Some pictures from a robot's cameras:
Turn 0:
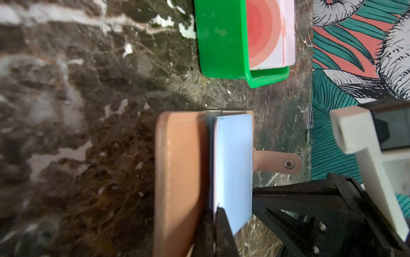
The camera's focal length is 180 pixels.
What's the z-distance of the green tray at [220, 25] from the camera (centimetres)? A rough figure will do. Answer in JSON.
{"answer_cm": 10}
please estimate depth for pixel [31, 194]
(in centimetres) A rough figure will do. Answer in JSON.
{"answer_cm": 6}
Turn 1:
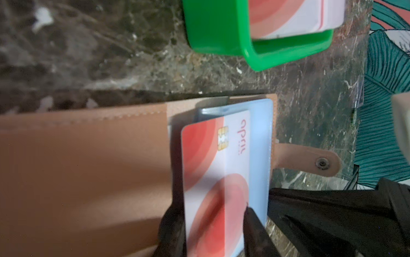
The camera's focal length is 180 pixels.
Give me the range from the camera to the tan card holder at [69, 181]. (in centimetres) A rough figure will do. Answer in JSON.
{"answer_cm": 7}
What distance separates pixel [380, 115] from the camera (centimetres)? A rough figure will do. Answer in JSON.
{"answer_cm": 46}
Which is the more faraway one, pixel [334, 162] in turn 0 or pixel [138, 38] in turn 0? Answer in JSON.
{"answer": "pixel [334, 162] in turn 0"}
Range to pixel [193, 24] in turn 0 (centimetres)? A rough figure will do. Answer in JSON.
{"answer_cm": 12}
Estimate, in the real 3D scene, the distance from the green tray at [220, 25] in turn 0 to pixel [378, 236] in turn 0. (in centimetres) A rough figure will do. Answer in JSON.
{"answer_cm": 16}
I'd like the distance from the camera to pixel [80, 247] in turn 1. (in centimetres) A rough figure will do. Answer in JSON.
{"answer_cm": 7}
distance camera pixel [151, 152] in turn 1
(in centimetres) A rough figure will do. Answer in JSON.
{"answer_cm": 8}
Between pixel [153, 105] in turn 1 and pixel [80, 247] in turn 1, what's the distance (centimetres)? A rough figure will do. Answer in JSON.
{"answer_cm": 5}
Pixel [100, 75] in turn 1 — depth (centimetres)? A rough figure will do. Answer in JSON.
{"answer_cm": 7}
